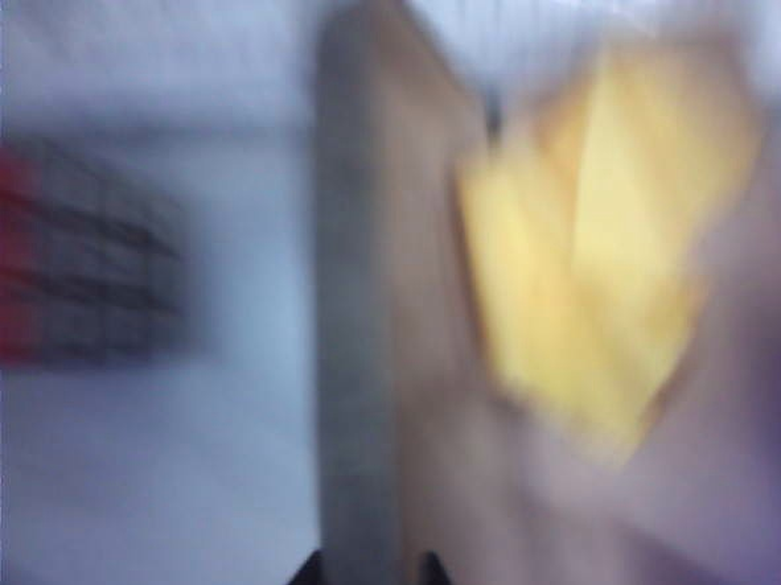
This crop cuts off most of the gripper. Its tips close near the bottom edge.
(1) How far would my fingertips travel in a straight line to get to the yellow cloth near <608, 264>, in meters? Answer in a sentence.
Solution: The yellow cloth near <608, 264> lies roughly 0.098 m from the fingertips.
